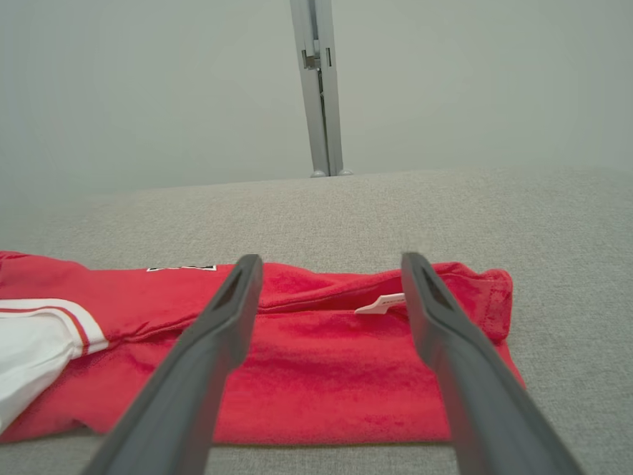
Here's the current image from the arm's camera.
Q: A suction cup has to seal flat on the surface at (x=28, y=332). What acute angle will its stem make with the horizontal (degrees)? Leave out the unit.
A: 76
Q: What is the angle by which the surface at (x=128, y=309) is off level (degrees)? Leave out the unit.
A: 20
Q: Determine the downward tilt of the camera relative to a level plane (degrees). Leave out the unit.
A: 36
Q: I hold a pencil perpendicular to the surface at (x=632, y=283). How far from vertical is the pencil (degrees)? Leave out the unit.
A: 0
